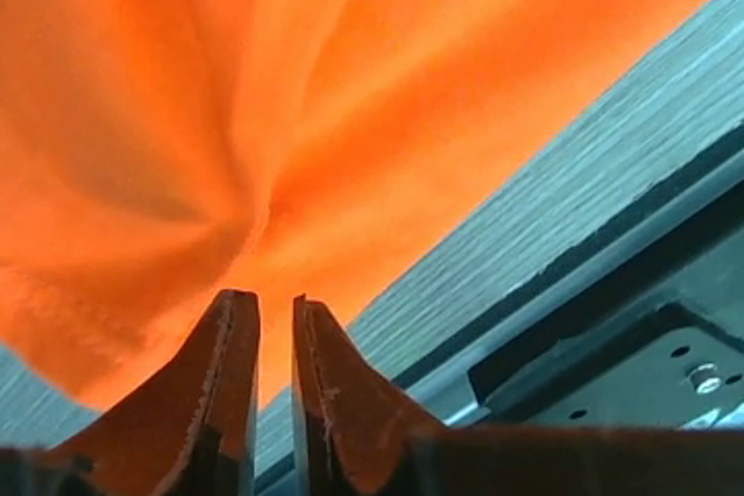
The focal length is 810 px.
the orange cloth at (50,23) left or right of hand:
left
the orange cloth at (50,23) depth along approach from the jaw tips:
2.6 centimeters
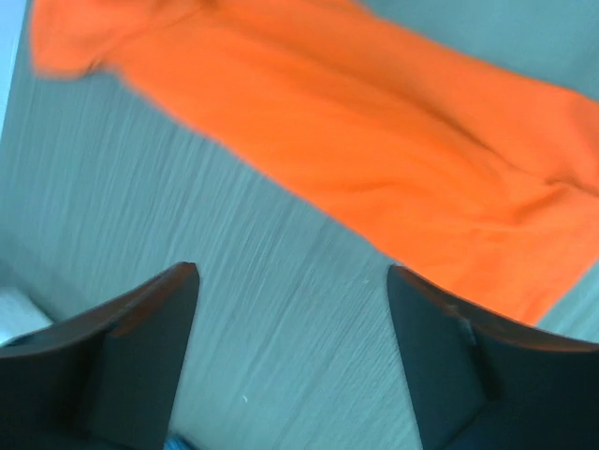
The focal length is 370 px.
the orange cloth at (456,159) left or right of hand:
right
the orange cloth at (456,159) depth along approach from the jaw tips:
14.0 centimeters
